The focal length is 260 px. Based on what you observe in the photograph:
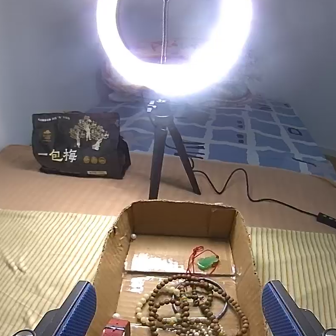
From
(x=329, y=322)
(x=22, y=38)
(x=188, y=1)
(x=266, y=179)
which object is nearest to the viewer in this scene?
(x=329, y=322)

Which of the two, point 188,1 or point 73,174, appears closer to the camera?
point 73,174

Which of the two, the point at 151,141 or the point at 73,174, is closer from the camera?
the point at 73,174

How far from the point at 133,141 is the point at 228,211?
493mm

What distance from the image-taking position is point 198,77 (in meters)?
0.369

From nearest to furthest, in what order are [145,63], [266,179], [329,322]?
[329,322] < [145,63] < [266,179]

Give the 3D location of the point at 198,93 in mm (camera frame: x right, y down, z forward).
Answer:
(137, -355, 1177)

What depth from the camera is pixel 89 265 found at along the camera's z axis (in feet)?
1.143

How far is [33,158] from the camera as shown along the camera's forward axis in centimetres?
67.4

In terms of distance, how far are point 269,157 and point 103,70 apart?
2.907 ft

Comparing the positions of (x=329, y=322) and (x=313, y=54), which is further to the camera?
(x=313, y=54)

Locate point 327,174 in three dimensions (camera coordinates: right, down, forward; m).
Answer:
(0.447, 0.001, 0.634)

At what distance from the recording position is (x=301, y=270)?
0.326 meters

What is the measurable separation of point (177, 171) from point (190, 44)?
30.05 inches

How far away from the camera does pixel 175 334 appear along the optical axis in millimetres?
245

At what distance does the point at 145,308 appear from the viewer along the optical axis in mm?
281

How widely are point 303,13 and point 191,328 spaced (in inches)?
68.04

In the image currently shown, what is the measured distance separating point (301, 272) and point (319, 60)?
153.1 centimetres

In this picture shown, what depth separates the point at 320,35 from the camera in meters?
1.268

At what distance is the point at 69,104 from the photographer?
104.5cm

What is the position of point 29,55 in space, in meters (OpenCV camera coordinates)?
(-0.475, -0.414, 0.753)

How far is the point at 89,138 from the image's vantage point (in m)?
0.548

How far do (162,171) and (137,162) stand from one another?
73 millimetres
